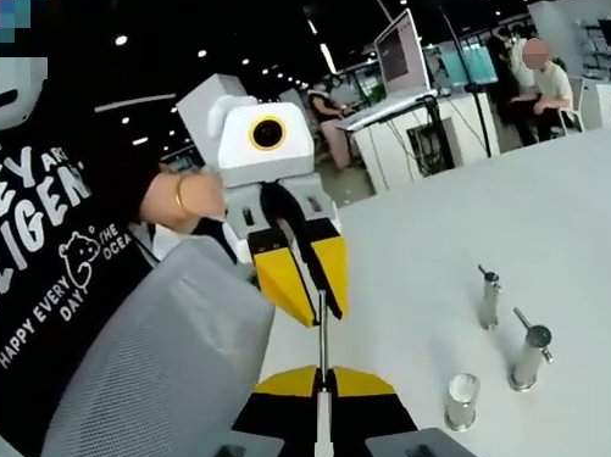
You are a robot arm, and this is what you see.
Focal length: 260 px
- the spot at (200, 54) depth value: 3.124 metres.
- measured depth of the spot at (510, 333): 0.169 metres.
- the spot at (257, 246)/the spot at (279, 127) closer to camera: The spot at (257, 246).
- the spot at (453, 256) camera distance: 0.297 metres.
